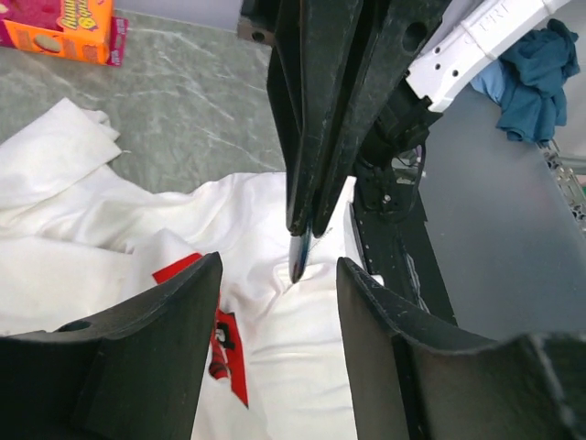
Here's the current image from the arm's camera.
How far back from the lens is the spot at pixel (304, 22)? 10.8 cm
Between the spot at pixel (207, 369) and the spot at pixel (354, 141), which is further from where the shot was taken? the spot at pixel (207, 369)
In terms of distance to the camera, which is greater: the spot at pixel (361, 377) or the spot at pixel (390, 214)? the spot at pixel (390, 214)
